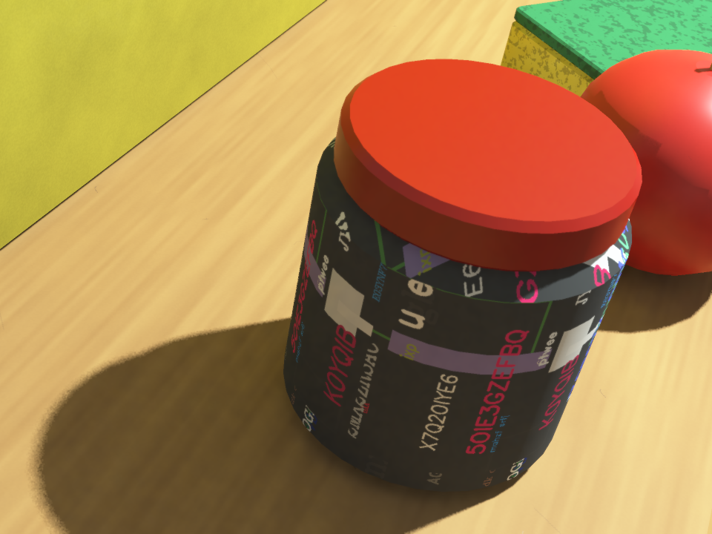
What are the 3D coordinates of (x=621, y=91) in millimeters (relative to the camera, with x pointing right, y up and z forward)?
(90, 59, 368)

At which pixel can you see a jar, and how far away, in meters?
(455, 271), 0.254 meters

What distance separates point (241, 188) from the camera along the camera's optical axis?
15.76 inches

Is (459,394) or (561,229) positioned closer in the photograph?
(561,229)

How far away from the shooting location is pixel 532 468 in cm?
31.7

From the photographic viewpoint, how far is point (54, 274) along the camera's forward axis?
1.139 ft

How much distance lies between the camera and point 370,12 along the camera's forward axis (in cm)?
53.3

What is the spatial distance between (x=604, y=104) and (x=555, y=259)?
0.440ft

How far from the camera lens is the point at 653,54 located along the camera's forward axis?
38.0 cm

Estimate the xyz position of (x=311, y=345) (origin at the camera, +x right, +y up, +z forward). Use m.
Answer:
(-0.012, -0.021, 0.292)

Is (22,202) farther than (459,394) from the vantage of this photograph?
Yes

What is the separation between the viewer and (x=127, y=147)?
0.400 m

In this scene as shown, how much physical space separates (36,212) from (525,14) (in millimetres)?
232

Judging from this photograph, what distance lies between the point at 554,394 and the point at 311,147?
0.178 metres

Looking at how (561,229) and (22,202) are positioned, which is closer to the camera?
(561,229)

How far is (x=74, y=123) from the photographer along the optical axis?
1.179 feet

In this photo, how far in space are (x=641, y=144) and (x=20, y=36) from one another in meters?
0.197

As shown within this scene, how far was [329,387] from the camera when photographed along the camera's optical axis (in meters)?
0.290
